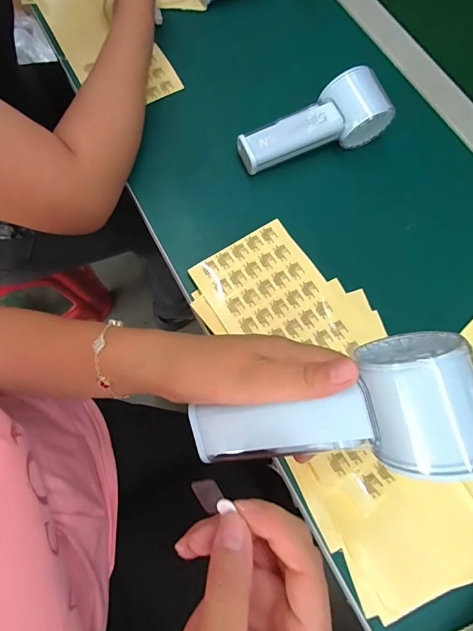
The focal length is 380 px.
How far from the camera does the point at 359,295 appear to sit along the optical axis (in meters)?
0.381

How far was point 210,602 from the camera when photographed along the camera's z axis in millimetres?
186

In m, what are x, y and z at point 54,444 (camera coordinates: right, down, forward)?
(-0.198, 0.134, 0.390)

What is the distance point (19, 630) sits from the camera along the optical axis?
21.1cm

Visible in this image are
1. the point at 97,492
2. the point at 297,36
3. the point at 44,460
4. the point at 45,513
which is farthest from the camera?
the point at 297,36

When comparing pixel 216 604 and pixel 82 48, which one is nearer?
pixel 216 604

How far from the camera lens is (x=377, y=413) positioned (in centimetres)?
21.1

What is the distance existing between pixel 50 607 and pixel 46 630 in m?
0.011

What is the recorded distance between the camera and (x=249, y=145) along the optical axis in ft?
1.225

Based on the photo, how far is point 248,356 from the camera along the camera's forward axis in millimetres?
214

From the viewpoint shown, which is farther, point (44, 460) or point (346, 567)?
point (44, 460)

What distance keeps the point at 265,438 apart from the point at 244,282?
16.5 cm

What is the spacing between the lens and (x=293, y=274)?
1.196ft

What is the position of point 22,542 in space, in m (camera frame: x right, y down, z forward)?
(-0.136, 0.141, 0.233)

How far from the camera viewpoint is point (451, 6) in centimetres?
73.5

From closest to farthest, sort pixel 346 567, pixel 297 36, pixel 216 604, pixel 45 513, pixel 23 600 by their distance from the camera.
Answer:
1. pixel 216 604
2. pixel 23 600
3. pixel 45 513
4. pixel 346 567
5. pixel 297 36

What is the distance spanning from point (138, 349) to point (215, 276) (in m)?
0.141

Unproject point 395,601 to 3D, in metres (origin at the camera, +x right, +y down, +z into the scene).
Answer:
(0.115, 0.214, 0.331)

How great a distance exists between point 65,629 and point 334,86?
490 mm

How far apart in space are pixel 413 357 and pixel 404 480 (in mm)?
178

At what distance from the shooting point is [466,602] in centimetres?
33.8

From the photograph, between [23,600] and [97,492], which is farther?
[97,492]

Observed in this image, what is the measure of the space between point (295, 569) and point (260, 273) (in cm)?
23.0
